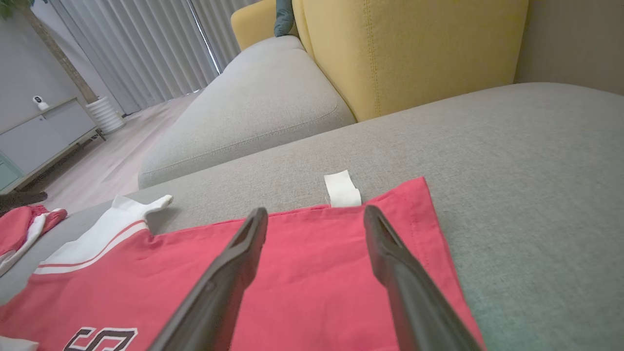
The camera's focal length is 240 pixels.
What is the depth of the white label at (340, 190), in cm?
22.3
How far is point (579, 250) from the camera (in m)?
0.138
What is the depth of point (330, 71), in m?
0.752
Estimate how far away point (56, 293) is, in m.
0.225
